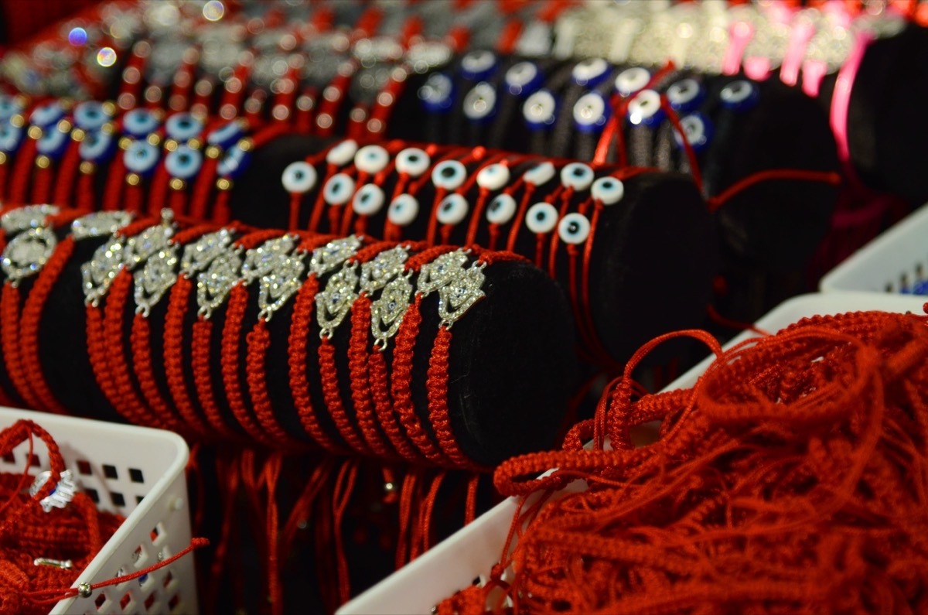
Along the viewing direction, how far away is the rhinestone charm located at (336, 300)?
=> 0.446 m.
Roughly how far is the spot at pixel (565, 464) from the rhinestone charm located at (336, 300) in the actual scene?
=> 0.082 m.
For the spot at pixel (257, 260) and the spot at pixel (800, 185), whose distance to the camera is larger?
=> The spot at pixel (800, 185).
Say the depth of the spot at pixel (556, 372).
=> 0.461 m.
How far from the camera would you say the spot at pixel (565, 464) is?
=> 0.414 m.
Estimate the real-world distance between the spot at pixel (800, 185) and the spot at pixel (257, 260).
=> 0.189 m.
